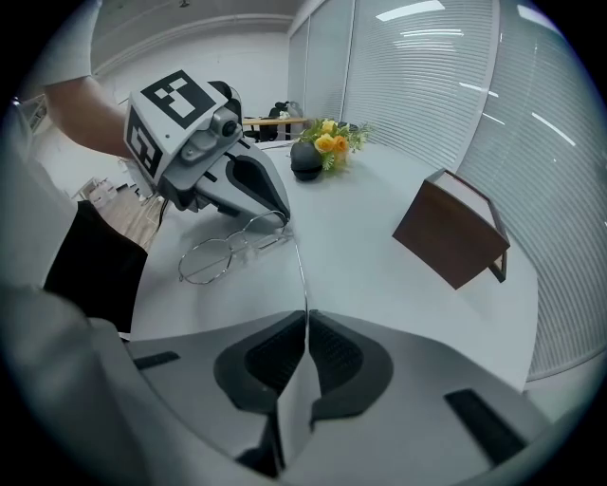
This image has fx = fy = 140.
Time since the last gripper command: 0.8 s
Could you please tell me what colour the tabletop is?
The tabletop is white.

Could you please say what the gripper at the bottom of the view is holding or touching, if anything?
A thin arm of the glasses, it seems.

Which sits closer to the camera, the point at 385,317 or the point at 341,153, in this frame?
the point at 385,317

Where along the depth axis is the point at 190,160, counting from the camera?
~9.3 cm

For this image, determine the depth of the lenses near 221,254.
~17.0 cm

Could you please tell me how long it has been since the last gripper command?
0.8 s

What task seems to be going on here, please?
Someone seems to be handling a pair of glasses with two grippers.

